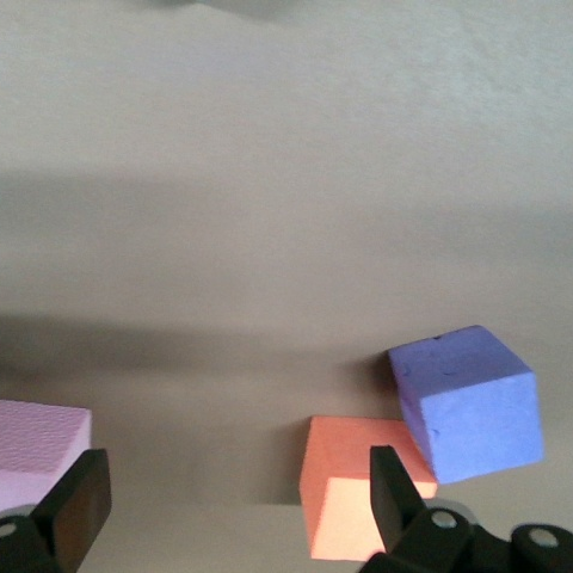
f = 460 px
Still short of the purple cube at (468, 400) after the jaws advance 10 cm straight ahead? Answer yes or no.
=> No
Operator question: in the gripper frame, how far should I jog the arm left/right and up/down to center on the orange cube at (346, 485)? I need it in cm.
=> Move the gripper 5.2 cm right and 5.5 cm down.
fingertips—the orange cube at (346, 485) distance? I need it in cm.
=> About 10.8 cm from the orange cube at (346, 485).
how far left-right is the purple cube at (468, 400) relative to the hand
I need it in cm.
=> I'd say 11.3 cm right.
